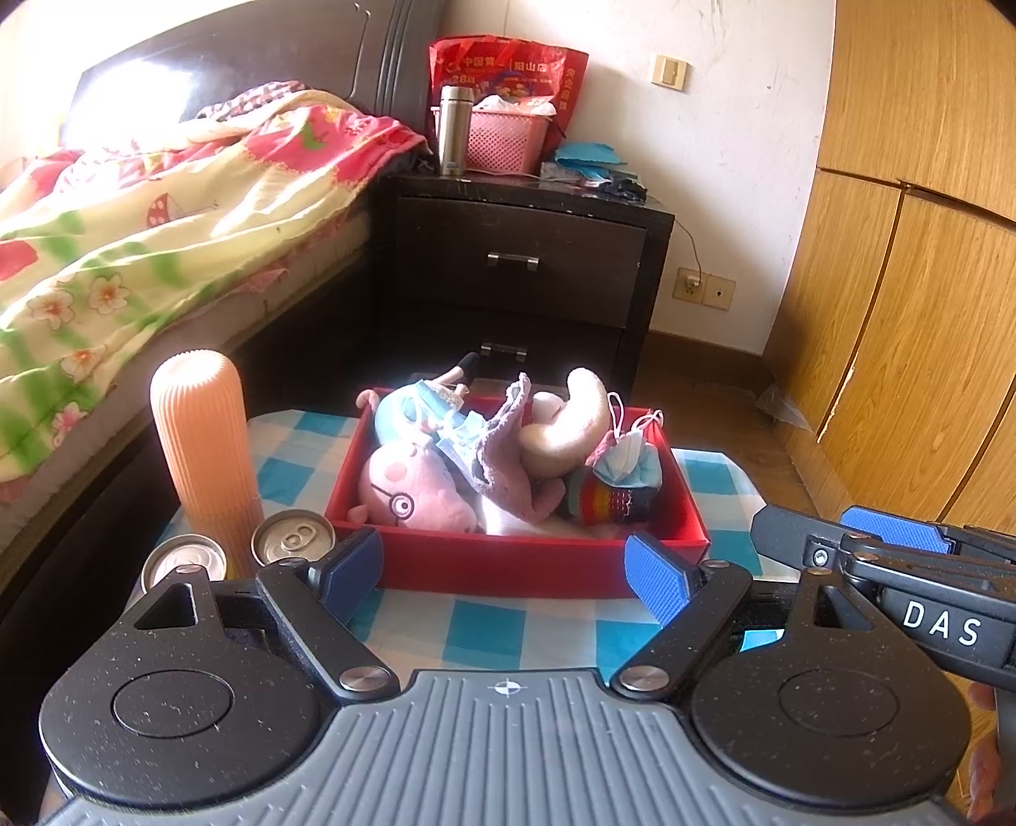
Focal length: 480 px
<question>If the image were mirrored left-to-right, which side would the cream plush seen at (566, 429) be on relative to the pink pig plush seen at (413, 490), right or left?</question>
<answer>left</answer>
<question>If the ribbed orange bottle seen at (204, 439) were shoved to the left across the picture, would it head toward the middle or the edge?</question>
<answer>the edge</answer>
